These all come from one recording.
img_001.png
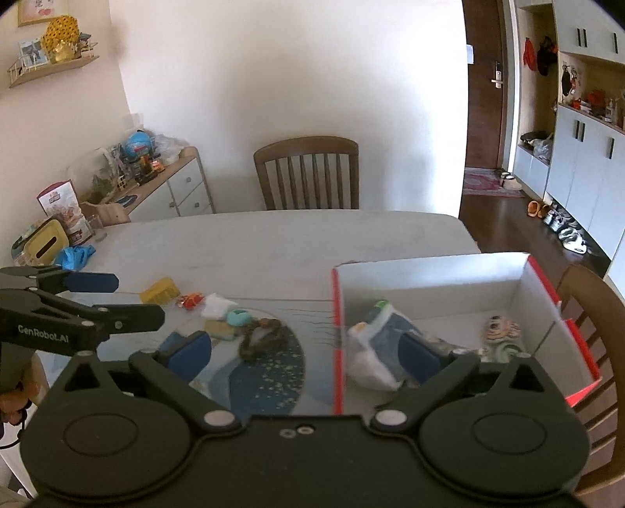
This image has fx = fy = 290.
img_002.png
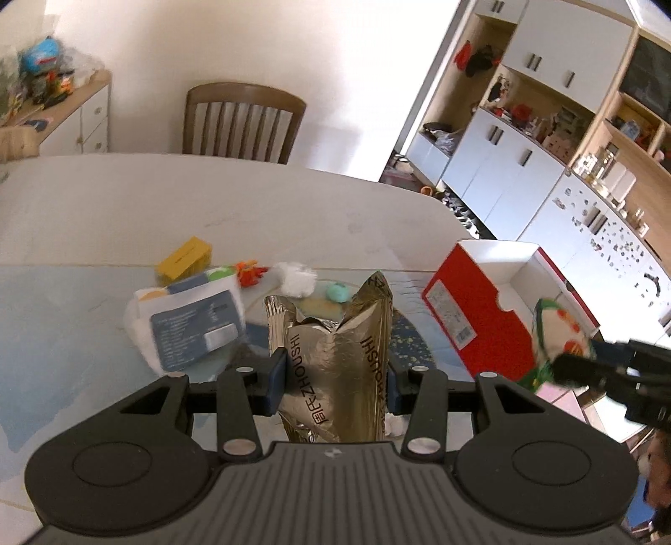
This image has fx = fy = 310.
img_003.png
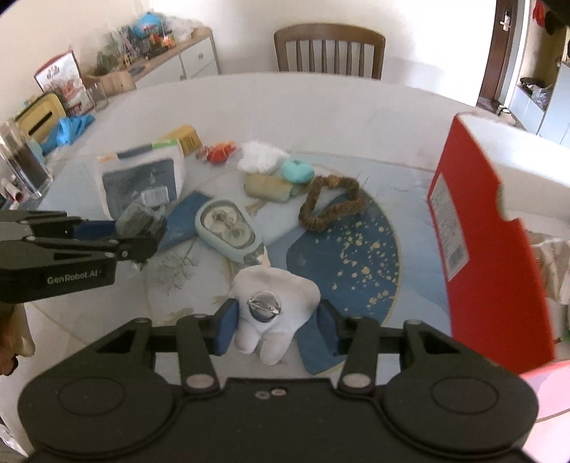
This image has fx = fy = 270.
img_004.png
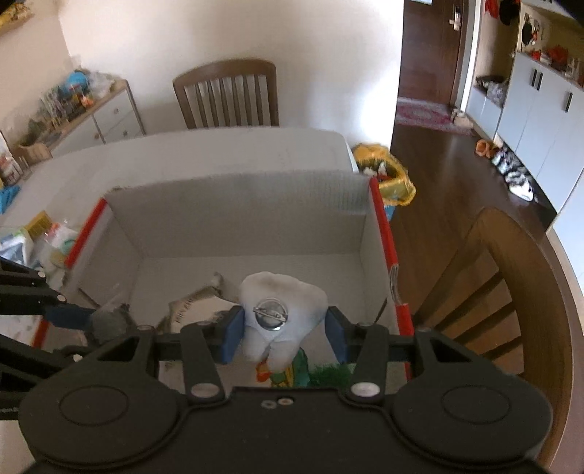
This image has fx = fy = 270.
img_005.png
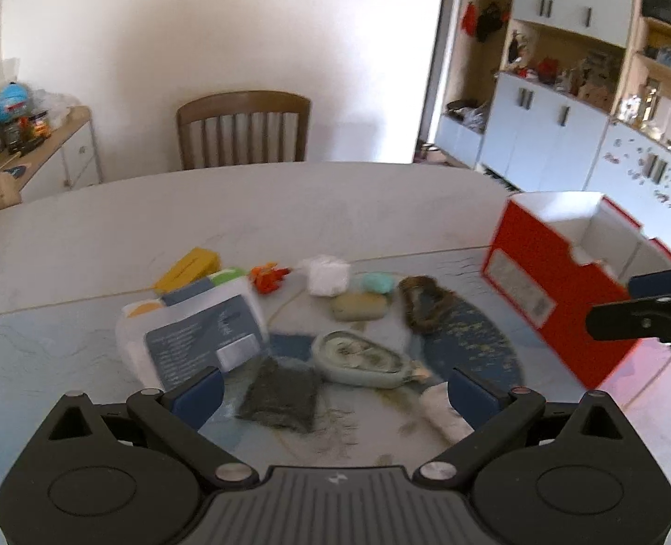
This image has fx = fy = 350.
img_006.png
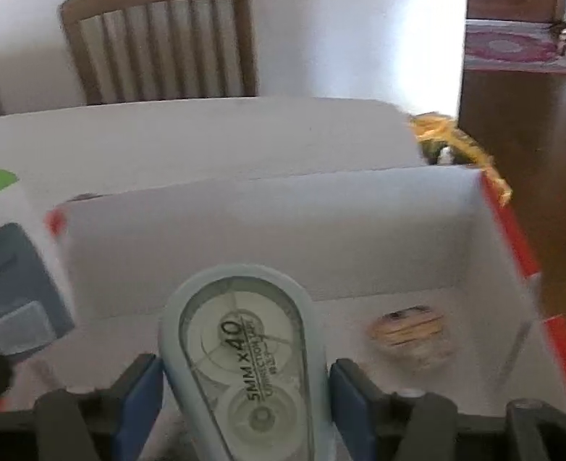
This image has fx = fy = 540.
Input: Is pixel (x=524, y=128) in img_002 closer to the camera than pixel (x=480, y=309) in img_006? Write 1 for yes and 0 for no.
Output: 0
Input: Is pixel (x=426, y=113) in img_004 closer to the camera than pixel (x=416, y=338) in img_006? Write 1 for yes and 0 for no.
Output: 0
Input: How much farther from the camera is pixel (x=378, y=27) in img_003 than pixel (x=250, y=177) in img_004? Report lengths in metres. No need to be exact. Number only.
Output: 0.51
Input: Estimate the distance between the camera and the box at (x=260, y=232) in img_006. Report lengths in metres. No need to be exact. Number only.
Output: 0.33
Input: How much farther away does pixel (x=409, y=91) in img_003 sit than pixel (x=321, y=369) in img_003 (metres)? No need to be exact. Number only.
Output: 0.22
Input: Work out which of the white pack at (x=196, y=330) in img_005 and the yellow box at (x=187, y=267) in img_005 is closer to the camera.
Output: white pack
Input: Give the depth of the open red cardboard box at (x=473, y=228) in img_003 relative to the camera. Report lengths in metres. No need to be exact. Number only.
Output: 0.15
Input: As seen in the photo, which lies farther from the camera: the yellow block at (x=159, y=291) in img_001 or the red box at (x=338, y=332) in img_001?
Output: yellow block
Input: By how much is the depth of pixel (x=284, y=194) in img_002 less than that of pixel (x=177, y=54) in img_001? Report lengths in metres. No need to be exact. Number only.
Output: 0.38
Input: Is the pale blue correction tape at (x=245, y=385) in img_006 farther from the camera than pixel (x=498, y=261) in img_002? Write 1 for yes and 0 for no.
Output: 0
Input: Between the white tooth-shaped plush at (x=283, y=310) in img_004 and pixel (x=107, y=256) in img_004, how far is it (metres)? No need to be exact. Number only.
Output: 0.21
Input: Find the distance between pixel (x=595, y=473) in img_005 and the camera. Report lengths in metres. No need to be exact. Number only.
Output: 0.05
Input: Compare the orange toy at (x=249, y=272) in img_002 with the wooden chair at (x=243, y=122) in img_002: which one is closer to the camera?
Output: orange toy
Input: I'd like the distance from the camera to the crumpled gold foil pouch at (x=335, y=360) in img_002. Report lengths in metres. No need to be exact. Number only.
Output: 0.12
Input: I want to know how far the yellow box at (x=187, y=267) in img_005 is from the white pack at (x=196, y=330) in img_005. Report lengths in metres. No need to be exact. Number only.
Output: 0.10
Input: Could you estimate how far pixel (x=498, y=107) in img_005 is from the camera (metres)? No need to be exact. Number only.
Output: 2.18
